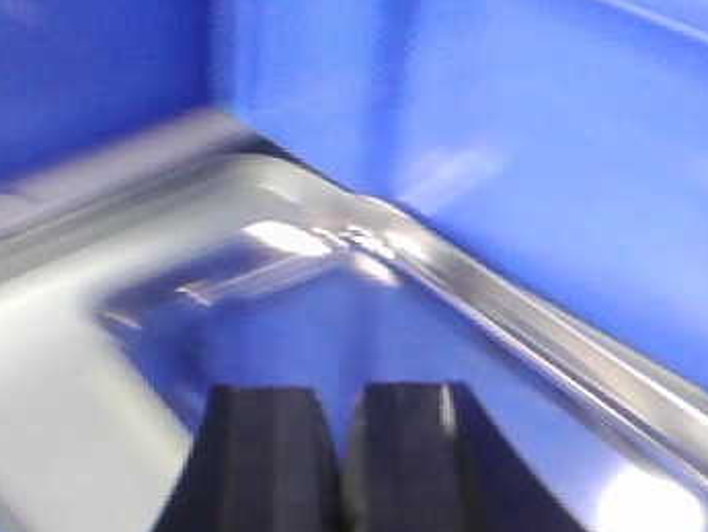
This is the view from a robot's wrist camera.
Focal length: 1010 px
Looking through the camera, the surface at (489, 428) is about 10.4 cm away.
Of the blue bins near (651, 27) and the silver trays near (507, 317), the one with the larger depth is the silver trays.
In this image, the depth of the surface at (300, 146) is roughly 56.2 cm.
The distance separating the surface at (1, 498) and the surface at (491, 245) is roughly 25.2 cm.
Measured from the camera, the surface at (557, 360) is 47.2 cm away.
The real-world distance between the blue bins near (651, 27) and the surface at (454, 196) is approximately 14.4 cm.
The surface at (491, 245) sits 50.5 cm from the camera.
